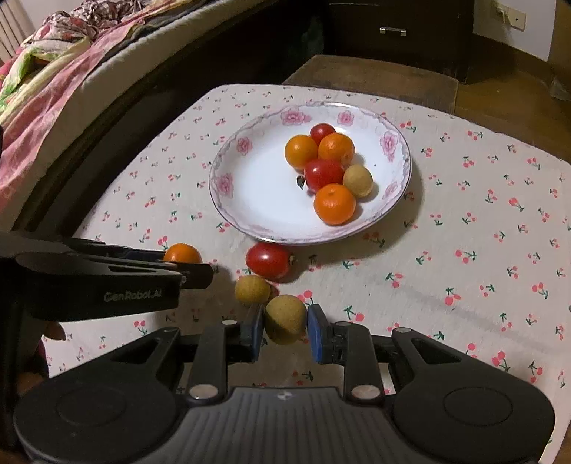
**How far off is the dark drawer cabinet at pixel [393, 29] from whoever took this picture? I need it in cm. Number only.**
71.0

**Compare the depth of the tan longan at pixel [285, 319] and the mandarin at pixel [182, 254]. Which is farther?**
mandarin

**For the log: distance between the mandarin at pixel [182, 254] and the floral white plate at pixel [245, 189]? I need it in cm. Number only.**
9.7

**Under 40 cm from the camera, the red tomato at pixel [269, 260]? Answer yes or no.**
Yes

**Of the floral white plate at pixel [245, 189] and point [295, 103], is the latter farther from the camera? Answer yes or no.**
Yes

